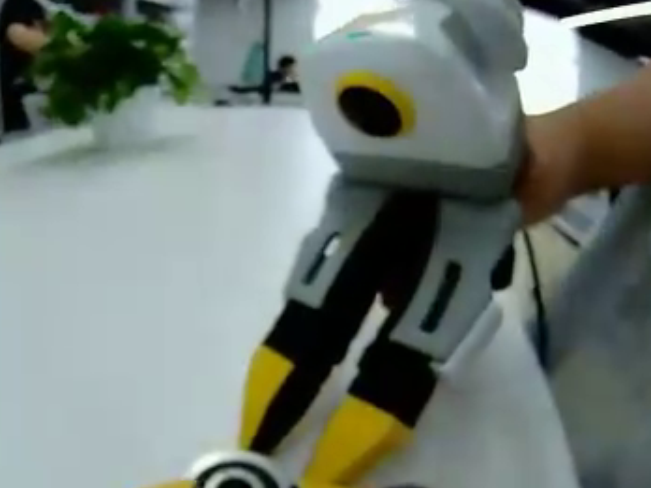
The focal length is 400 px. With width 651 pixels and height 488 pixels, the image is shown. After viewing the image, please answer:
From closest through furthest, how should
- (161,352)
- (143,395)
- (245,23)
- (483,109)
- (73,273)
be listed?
1. (483,109)
2. (143,395)
3. (161,352)
4. (73,273)
5. (245,23)

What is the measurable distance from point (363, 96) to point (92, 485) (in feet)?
0.57

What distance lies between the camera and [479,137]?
0.385 feet

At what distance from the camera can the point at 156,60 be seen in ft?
2.02

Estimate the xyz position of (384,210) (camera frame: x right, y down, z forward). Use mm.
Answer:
(24, -14, 163)

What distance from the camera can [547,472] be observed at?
0.15 m

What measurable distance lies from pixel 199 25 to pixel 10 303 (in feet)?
17.43

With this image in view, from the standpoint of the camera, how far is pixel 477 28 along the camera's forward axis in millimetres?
110

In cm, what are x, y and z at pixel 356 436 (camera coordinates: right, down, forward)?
(1.2, 6.2, 12.0)

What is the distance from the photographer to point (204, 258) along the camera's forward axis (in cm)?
30.4

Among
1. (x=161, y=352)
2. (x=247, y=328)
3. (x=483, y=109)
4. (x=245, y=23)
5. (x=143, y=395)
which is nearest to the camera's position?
(x=483, y=109)

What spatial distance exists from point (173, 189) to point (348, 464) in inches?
16.69

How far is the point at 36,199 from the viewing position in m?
0.41

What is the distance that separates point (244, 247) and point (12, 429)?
0.758 ft

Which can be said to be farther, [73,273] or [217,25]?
[217,25]

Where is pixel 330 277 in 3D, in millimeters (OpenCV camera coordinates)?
(2, 13, 158)

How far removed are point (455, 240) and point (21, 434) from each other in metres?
0.20

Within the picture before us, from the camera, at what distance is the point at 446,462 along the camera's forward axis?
0.511 ft

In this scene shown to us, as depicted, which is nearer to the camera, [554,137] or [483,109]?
[483,109]

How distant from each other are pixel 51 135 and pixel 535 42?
555.5 centimetres

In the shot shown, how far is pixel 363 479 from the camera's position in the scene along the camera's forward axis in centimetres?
14.3

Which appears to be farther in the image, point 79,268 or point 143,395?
point 79,268

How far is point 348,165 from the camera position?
0.16m
